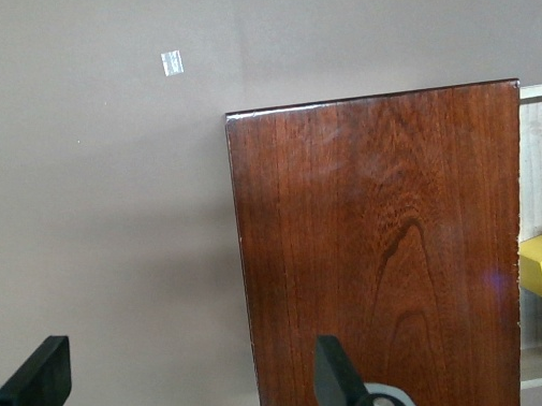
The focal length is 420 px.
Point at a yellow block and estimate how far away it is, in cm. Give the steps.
Pixel: (539, 261)
Endpoints: (539, 236), (539, 294)
Apparent size = 294 - 236 = 58 px
Real size ≈ 6.5 cm
Depth = focal length · real size / apparent size = 420 · 6.5 / 58 = 47.1 cm
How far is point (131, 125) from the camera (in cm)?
56.3
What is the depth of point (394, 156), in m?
0.364
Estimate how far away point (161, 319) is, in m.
0.611
